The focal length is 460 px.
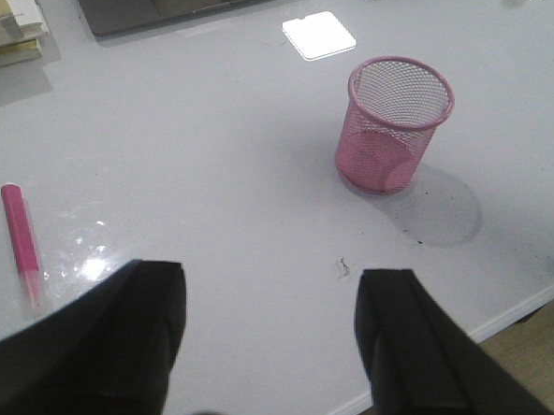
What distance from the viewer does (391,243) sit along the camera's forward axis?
41.4 cm

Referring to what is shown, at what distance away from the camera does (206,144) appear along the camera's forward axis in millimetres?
469

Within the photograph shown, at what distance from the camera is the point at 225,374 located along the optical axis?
0.345 meters

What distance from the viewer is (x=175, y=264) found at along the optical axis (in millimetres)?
113

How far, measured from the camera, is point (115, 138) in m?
0.468

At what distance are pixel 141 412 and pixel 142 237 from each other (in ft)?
1.121

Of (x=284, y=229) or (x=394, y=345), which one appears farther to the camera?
(x=284, y=229)

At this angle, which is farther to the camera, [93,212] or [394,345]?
[93,212]

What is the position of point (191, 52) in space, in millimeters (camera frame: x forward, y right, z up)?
(549, -103, 187)

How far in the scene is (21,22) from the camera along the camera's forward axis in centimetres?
50.4

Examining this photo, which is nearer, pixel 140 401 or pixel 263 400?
pixel 140 401

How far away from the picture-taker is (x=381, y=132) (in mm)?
374

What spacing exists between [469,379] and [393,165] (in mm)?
342

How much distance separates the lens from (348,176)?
0.447 m

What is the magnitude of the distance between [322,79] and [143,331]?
48.4cm

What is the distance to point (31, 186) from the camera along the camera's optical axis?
1.411 ft

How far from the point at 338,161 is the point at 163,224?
18.1 centimetres

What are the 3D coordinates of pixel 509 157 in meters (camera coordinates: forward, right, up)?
(0.479, 0.241, 0.052)

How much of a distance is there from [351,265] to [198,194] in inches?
6.12

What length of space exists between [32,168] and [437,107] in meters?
0.380

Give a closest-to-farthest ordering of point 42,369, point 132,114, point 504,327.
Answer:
point 42,369, point 504,327, point 132,114

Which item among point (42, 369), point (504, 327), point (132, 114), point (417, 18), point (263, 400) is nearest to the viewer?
point (42, 369)

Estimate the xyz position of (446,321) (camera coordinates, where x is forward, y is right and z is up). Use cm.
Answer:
(9.2, 3.3, -2.2)
